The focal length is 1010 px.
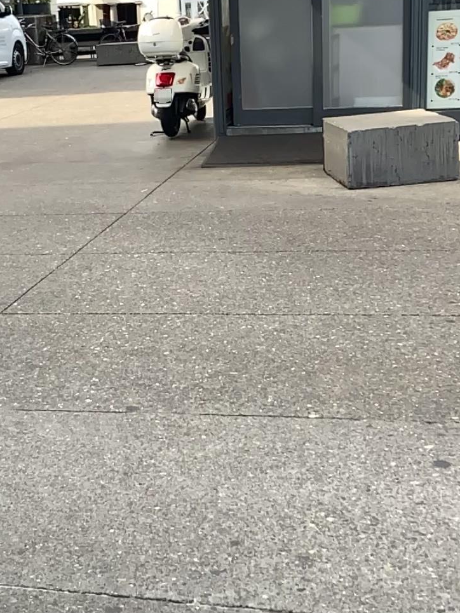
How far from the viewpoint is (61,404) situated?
367 centimetres

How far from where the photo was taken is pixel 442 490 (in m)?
2.93

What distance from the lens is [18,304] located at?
482 cm

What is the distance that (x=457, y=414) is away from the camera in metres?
3.43

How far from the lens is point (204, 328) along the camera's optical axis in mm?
4375

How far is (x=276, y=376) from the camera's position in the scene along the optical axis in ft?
12.6

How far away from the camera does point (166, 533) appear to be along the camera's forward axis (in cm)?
278

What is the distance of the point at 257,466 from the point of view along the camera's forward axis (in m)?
3.14

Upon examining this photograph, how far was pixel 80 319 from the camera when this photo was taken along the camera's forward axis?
4580mm

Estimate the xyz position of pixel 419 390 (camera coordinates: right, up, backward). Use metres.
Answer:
(0.67, -0.30, -3.64)
